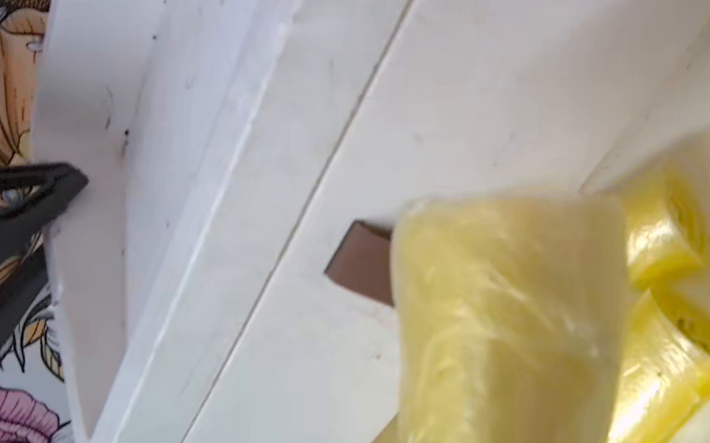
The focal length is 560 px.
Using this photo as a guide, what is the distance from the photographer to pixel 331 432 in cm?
23.3

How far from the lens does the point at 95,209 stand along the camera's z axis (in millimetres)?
312

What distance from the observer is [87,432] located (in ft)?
0.749

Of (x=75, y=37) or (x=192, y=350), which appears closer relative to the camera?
(x=192, y=350)

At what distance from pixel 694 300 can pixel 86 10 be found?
28.6cm

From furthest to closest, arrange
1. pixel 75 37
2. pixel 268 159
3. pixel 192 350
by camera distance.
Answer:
pixel 75 37
pixel 192 350
pixel 268 159

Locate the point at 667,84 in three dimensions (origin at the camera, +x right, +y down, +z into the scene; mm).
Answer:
(92, -39, 153)

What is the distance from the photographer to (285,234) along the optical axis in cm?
15.6

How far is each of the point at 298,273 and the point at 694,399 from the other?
133 millimetres

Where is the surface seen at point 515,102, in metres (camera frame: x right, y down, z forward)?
(0.042, -0.029, 0.144)

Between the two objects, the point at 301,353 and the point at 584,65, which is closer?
the point at 584,65

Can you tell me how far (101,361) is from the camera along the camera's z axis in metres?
0.249

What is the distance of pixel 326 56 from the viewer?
12.6 cm

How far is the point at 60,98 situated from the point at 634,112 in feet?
0.919

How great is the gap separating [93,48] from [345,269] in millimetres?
205

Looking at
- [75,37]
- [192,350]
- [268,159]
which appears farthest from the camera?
[75,37]

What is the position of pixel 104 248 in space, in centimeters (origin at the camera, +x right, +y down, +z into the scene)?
(-10.9, 1.4, 29.6)

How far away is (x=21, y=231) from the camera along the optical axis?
0.285 meters

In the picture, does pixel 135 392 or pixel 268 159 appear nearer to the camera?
pixel 268 159

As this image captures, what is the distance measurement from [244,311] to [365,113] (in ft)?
0.222

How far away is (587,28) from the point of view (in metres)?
0.134

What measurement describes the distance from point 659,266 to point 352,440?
0.145 metres

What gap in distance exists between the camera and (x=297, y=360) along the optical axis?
19.4 cm
